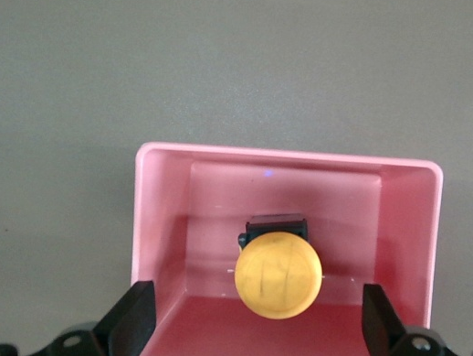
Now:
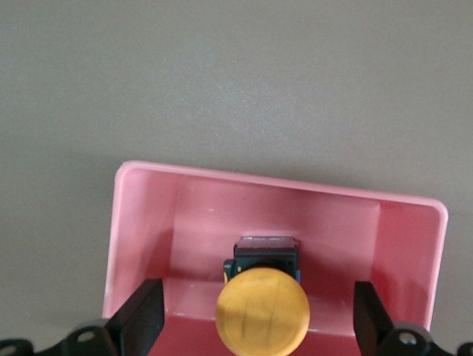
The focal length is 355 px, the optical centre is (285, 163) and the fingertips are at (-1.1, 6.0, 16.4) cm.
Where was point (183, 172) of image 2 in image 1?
[197, 151]
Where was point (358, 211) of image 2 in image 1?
[361, 185]
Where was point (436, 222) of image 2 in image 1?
[432, 184]
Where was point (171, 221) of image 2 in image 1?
[185, 207]
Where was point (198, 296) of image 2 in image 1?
[214, 276]
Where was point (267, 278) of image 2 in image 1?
[280, 240]
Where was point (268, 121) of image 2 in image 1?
[270, 106]
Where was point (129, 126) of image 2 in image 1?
[140, 119]
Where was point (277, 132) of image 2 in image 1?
[279, 116]
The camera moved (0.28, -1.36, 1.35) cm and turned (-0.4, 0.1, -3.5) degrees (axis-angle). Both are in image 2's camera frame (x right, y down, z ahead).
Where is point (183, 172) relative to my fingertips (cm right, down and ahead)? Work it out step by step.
In image 1: (197, 151)
Lens distortion: small
Corrected for the turn = (197, 151) rotated by (0.4, -0.1, 3.5) degrees = (197, 143)
Disparity in y = 143 - 172 = -29 px
Pixels from centre = 143 - 163 = -20 px
Depth = (focal length × move down - pixels from centre × move ahead) / disparity = (355 × (-1.36) - (-20) × 1.35) / (-29) = (-482.8 - (-27)) / (-29) = -455.8 / (-29) = 15.7 cm
Right of the camera = (x - centre x) × depth / focal length = (183 - 285) × 15.7 / 355 = -4.5 cm
Down from the camera = (y - centre y) × depth / focal length = (172 - 163) × 15.7 / 355 = 0.4 cm
Offset = (right, down, depth) - fingertips = (-4.5, 0.4, 15.7) - (-1.1, 6.0, 16.4) = (-3.4, -5.6, -0.7) cm
Would closing now pinch that exact spot? no
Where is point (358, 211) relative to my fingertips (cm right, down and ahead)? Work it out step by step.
In image 1: (361, 185)
Lens distortion: small
Corrected for the turn = (361, 185) rotated by (0.4, -0.1, 3.5) degrees = (359, 187)
Disparity in y = 187 - 211 = -24 px
Pixels from centre = 187 - 163 = 24 px
Depth = (focal length × move down - pixels from centre × move ahead) / disparity = (355 × (-1.36) - 24 × 1.35) / (-24) = (-482.8 - 32.4) / (-24) = -515.2 / (-24) = 21.5 cm
Right of the camera = (x - centre x) × depth / focal length = (358 - 285) × 21.5 / 355 = 4.4 cm
Down from the camera = (y - centre y) × depth / focal length = (211 - 163) × 21.5 / 355 = 2.9 cm
Offset = (right, down, depth) - fingertips = (4.4, 2.9, 21.5) - (-1.1, 6.0, 16.4) = (5.5, -3.1, 5.1) cm
Would closing now pinch that exact spot? no
